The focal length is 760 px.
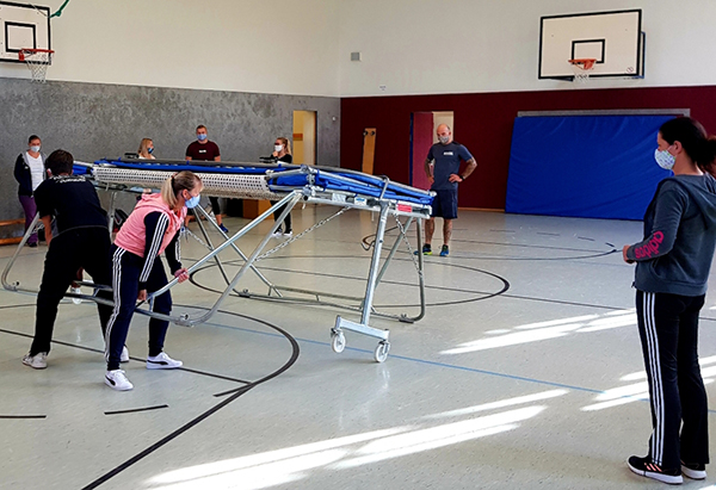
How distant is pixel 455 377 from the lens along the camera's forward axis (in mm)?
4883

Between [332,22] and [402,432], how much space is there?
1603cm

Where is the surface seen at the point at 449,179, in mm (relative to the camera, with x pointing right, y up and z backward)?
(1228, 883, -10164)

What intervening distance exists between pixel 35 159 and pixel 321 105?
8.66 meters

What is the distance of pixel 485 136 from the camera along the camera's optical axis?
17281 millimetres

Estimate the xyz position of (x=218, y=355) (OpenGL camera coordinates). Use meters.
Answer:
(-0.98, -0.78, -5.32)

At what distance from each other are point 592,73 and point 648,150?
6.26 ft

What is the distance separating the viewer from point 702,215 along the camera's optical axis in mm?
3234

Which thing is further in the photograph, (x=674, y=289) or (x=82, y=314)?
(x=82, y=314)

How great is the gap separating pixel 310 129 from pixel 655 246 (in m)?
15.9

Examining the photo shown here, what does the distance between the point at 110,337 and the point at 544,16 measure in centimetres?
1383

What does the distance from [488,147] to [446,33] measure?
9.10 ft

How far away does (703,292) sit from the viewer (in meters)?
3.33

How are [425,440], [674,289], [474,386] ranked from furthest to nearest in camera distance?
[474,386]
[425,440]
[674,289]

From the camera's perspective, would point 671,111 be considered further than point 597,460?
Yes

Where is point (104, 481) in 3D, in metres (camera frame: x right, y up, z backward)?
(-1.11, -1.04, -3.32)

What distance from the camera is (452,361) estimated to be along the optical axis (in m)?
5.23

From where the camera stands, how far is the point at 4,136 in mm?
11516

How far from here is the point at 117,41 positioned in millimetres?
13258

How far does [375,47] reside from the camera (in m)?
18.4

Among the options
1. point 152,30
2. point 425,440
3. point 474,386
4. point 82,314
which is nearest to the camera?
point 425,440

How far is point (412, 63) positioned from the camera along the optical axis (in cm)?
1792

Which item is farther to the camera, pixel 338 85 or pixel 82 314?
pixel 338 85
